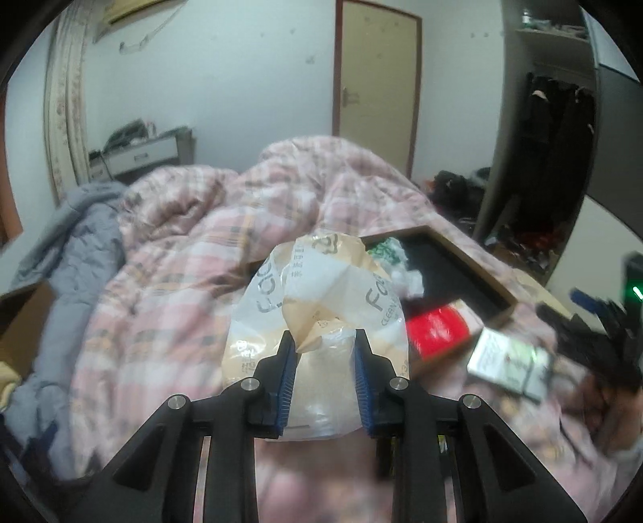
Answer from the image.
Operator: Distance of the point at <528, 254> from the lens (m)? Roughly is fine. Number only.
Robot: 0.90
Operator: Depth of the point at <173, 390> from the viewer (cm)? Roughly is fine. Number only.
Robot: 16
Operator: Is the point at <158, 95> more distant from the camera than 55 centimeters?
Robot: Yep
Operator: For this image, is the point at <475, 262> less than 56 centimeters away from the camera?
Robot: Yep
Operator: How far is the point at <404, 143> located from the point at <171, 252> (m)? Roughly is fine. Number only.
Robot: 2.26
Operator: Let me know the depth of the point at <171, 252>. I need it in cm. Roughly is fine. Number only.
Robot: 43
